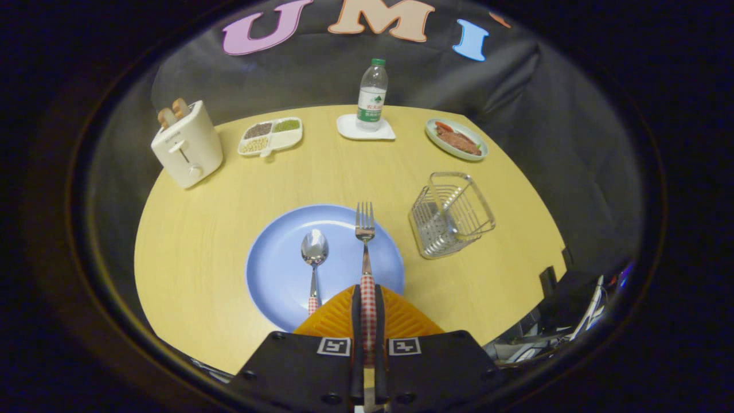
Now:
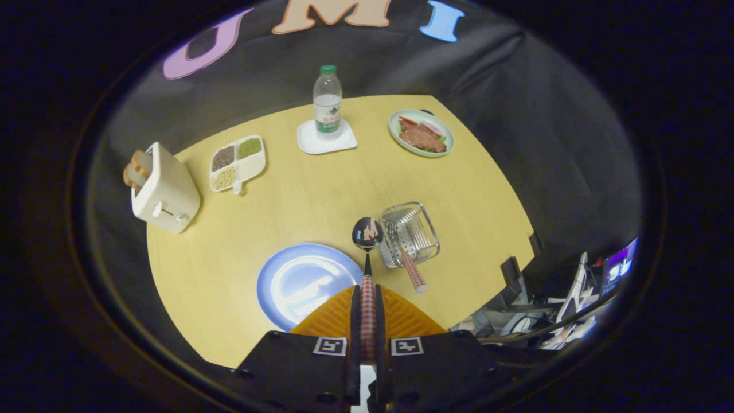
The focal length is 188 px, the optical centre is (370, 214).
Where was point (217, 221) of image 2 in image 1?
[232, 182]
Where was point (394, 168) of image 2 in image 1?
[431, 163]
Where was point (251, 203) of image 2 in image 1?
[275, 171]
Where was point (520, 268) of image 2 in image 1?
[557, 280]
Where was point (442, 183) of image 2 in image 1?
[478, 183]
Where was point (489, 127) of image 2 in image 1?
[517, 151]
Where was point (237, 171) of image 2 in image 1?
[270, 141]
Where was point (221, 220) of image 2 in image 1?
[237, 182]
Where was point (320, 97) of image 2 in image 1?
[367, 87]
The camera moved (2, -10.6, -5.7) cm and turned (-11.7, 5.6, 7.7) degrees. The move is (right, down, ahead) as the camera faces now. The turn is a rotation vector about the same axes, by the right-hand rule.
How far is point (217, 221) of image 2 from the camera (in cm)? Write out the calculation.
In image 1: (232, 182)
Lens distortion: too large to triangulate
Depth ≈ 31.0 cm
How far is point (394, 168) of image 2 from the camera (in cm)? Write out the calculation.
In image 1: (431, 163)
Lens distortion: too large to triangulate
Depth ≈ 43.9 cm
